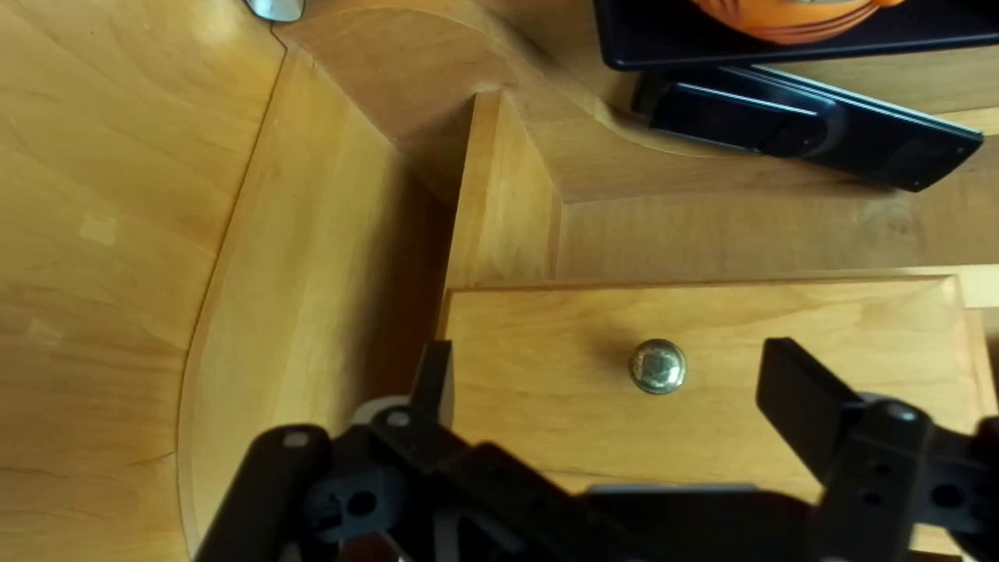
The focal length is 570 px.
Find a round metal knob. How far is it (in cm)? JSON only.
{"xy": [658, 368], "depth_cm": 21.6}
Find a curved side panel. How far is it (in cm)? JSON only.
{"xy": [257, 327], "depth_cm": 29.7}
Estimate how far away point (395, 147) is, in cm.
41.2
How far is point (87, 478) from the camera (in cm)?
22.6
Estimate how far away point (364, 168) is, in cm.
38.3
